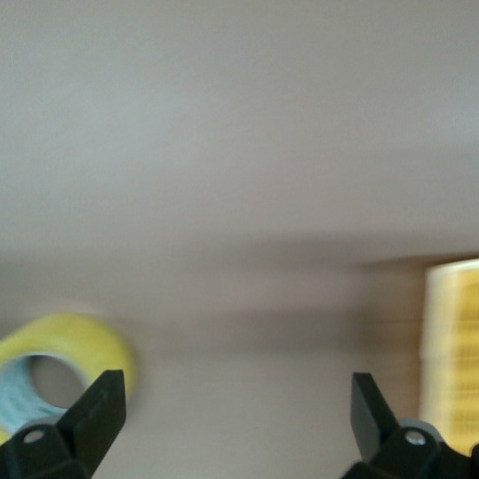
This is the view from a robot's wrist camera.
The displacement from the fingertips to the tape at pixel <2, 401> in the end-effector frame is 21 cm to the left, 9 cm down and 14 cm forward.
